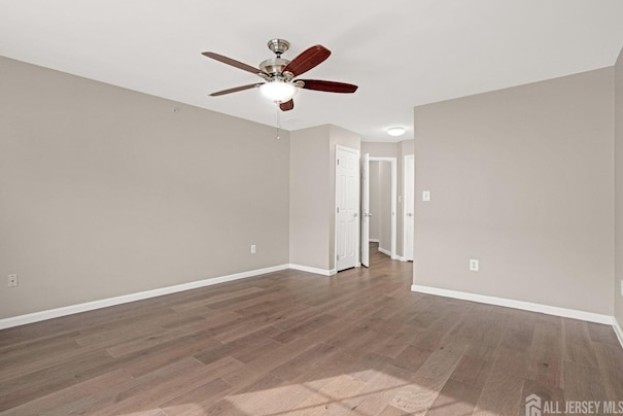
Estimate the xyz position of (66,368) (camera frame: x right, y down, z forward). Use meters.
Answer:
(-1.73, 1.13, 2.15)

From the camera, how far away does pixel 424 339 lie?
2681mm

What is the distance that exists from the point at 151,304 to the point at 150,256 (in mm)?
587

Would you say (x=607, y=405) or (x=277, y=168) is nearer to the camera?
(x=607, y=405)

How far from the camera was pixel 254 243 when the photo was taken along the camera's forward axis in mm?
5046

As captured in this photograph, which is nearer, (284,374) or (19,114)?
(284,374)

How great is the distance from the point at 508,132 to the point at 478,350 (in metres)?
2.41

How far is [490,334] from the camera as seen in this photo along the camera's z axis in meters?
2.81

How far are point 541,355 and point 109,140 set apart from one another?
4564mm

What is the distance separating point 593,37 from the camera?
250 centimetres

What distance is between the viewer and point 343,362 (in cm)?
227

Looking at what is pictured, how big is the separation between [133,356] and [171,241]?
6.15ft

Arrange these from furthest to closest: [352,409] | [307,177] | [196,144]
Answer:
[307,177] > [196,144] > [352,409]

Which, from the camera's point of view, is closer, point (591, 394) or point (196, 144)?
point (591, 394)

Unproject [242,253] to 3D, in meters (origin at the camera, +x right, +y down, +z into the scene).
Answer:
(-1.09, 0.72, 4.87)

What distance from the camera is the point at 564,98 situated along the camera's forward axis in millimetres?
3233

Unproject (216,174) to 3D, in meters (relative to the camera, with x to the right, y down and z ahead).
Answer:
(-1.39, -0.49, 4.50)

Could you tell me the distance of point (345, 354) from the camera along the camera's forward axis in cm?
240

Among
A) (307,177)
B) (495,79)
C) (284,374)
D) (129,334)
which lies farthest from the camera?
(307,177)

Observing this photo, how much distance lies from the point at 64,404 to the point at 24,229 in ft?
6.41

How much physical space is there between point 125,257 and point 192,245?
84cm

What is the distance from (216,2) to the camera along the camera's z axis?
206 cm

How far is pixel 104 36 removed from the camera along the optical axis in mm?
2473
